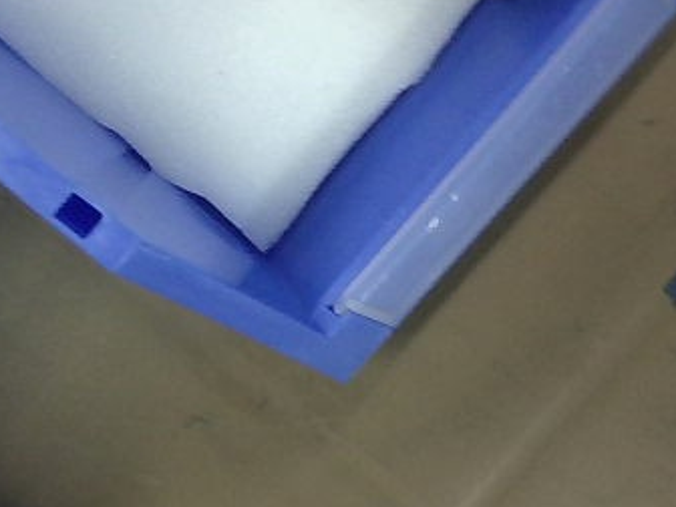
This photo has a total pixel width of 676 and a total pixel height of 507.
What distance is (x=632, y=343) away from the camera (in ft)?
1.149

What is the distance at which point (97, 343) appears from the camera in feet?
1.088

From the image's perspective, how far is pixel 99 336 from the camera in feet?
1.087

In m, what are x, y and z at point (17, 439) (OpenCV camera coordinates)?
(-0.119, 0.069, 0.335)

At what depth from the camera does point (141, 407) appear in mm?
337

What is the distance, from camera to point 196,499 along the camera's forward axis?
1.130 feet

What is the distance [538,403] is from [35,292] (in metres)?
0.188

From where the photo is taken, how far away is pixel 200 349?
33.5cm

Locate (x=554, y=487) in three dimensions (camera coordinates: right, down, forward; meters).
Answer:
(0.080, 0.088, 0.356)

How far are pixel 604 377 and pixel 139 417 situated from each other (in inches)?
6.74

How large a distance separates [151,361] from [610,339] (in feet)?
0.548

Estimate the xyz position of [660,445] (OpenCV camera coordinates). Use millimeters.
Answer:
(119, 71, 358)

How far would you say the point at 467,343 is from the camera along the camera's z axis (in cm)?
34.4

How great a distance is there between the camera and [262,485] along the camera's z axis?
1.134 ft

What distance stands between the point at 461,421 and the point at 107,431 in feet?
0.430

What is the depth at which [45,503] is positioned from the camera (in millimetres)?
340
